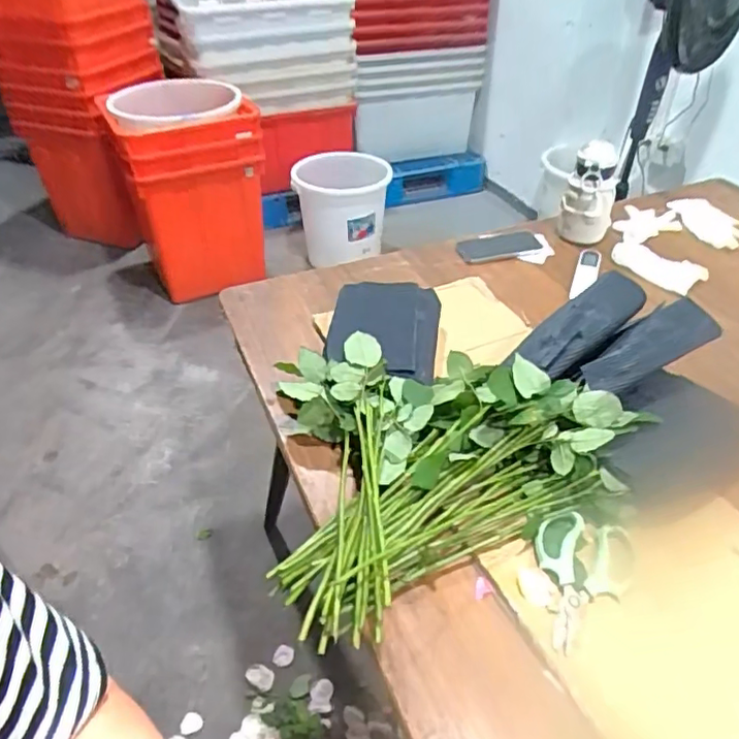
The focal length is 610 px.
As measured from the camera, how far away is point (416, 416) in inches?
28.95

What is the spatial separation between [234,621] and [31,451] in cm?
96.9

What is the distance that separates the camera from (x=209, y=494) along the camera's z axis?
1612 mm

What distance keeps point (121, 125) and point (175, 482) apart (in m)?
1.584

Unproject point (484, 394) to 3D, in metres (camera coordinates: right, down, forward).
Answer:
(0.136, 0.030, 0.716)

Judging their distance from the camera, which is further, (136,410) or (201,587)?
(136,410)

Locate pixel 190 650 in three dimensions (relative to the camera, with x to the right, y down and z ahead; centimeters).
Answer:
(-38.6, 60.6, 130.6)

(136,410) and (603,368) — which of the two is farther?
(136,410)

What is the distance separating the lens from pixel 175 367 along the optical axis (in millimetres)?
2127

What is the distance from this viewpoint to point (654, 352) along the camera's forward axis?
76.2cm

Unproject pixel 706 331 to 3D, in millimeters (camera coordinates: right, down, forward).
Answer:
(443, -49, 797)

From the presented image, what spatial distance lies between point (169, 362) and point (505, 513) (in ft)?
5.703

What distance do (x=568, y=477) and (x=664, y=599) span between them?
153mm

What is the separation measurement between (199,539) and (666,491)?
1.165 metres

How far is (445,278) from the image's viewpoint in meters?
1.207

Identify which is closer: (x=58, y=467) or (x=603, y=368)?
(x=603, y=368)

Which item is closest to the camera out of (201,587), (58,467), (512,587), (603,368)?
(512,587)

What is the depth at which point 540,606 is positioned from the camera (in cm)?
59.9

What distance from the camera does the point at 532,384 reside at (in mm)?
707

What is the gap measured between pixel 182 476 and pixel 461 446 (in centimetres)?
118.1

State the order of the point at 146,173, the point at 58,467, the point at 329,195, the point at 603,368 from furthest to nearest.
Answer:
the point at 329,195, the point at 146,173, the point at 58,467, the point at 603,368

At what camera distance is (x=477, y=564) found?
64.4 cm

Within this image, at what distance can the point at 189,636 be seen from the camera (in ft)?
4.394
